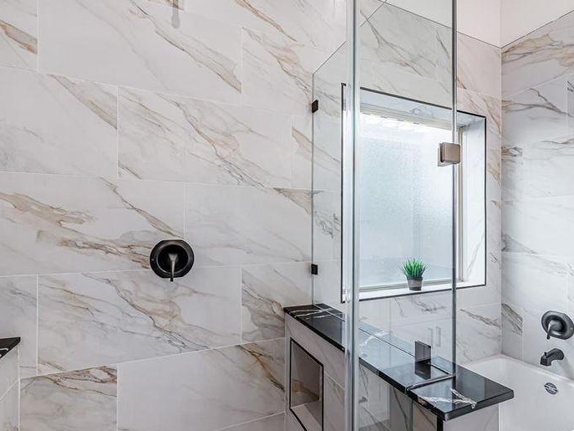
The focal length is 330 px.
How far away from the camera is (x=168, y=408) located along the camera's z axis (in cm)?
113

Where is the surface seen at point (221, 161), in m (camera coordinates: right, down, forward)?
(-0.23, -0.20, 1.22)

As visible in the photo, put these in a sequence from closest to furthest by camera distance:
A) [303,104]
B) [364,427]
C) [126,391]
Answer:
[364,427] < [126,391] < [303,104]

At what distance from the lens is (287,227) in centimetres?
131

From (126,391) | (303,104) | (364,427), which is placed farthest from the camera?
(303,104)

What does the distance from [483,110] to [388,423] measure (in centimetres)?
163

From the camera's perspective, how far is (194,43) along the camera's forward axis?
121 centimetres

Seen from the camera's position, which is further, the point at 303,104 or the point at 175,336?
the point at 303,104

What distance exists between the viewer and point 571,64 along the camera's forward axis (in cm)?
143

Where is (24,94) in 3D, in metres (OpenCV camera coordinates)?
(-0.77, -0.35, 1.03)

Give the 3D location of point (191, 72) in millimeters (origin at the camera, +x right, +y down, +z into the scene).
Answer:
(-333, -504, 1202)

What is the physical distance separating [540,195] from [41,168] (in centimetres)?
203

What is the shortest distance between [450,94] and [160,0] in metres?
1.03

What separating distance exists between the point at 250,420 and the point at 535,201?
5.36 feet

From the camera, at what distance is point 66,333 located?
104 cm

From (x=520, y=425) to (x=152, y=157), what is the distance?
200 centimetres

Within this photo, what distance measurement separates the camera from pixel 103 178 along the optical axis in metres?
1.09

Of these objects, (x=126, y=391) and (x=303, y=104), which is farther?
(x=303, y=104)

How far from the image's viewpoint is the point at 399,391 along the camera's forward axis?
0.64 m

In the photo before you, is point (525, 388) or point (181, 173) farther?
point (525, 388)

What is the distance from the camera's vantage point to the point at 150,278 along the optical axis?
113cm

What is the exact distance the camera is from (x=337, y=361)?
97cm

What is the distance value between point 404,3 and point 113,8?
946mm
